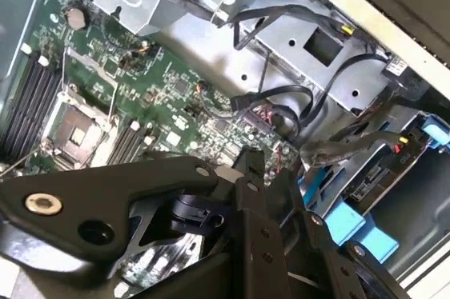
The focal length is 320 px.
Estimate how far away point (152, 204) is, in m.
0.090
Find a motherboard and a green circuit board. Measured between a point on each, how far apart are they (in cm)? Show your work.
Motherboard: pixel (125, 102), depth ≈ 34.9 cm
Green circuit board: pixel (157, 97), depth ≈ 34.3 cm
Gap across the image ≈ 3.8 cm
Depth gap = 34.9 - 34.3 = 0.6 cm
Straight-line distance = sqrt(gap across the image^2 + depth gap^2) = sqrt(3.8^2 + 0.6^2) = 3.8 cm
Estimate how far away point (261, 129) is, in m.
0.335
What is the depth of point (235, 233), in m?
0.093
